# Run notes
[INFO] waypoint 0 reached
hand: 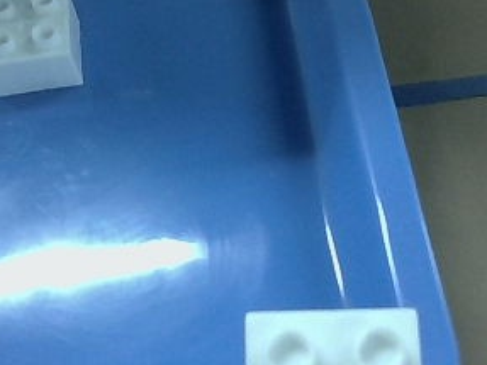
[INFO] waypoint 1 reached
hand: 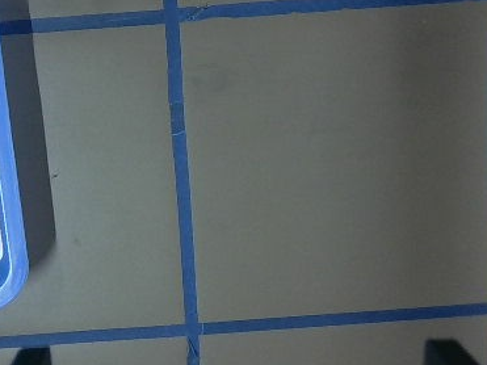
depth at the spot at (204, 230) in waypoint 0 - 27 cm
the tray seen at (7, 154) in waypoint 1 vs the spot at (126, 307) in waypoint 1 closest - the tray seen at (7, 154) in waypoint 1
